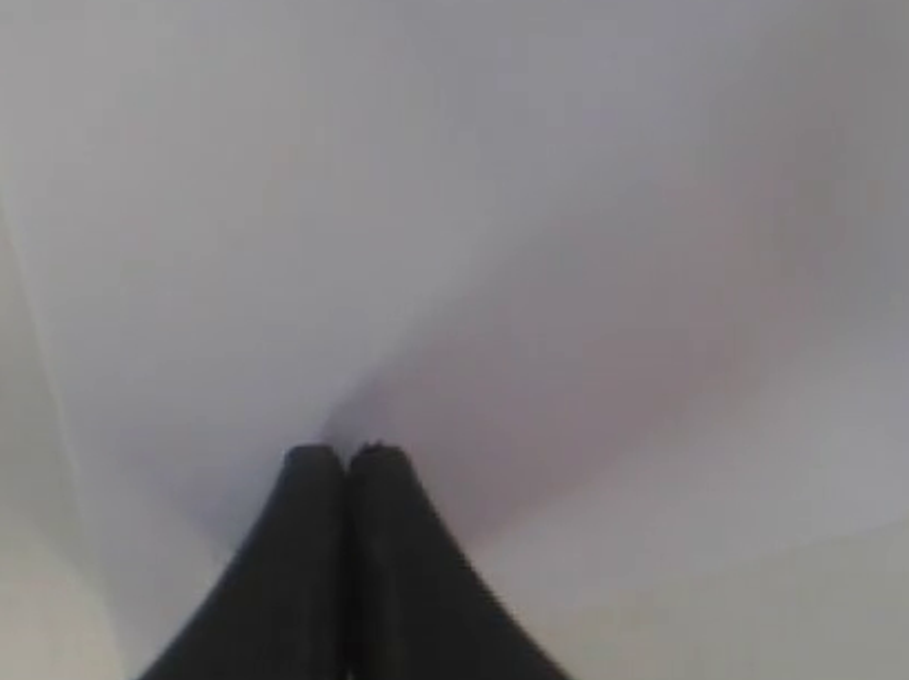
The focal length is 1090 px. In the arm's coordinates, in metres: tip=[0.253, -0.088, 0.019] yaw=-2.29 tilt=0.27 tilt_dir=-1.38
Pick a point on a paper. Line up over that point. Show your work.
Paper: pixel (552, 121)
Spot straight below the gripper: (333, 505)
Gap right in the image: about 0.026 m
Gap up in the image: about 0.044 m
Image right, in the arm's axes = (cos(yaw), sin(yaw)) = (cos(-2.29), sin(-2.29)) = (-0.659, -0.752)
Image up, in the arm's axes = (-sin(yaw), cos(yaw)) = (0.752, -0.659)
Move = gap right * image right + gap up * image up = 0.026 * (-0.659, -0.752) + 0.044 * (0.752, -0.659) = (0.016, -0.049) m
Goal = tip + move = (0.253, -0.088) + (0.016, -0.049) = (0.269, -0.137) m
Length of the move = sqrt(0.016^2 + (-0.049)^2) = 0.052 m
Lined up to begin with (within 0.02 m)? 0.052 >= 0.02, so no
